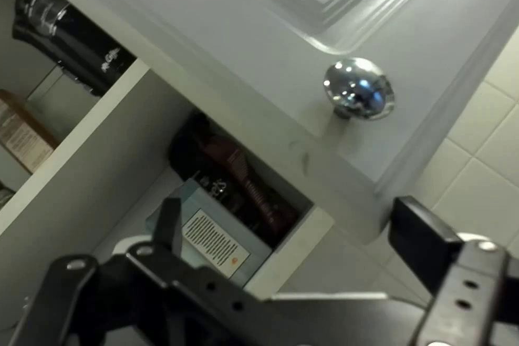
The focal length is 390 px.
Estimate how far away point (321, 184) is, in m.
0.18
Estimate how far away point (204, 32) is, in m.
0.21
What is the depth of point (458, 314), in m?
0.08
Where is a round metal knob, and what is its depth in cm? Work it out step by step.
Location: (358, 90)
Edge pixels: (345, 59), (371, 119)
Size in the image = √((371 - 345)² + (119 - 59)²) = 65 px
Physical size ≈ 2.9 cm
Distance from the camera = focal length × physical size / size in the image = 390 × 2.9 / 65 = 17.4 cm
